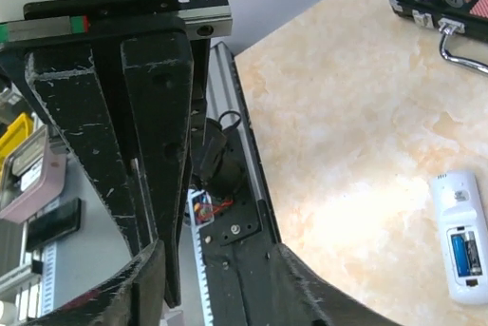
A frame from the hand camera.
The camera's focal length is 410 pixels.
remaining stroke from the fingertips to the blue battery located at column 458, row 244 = 15.2 centimetres
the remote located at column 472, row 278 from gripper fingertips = 35.9 centimetres
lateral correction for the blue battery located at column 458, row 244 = 24.2 centimetres right
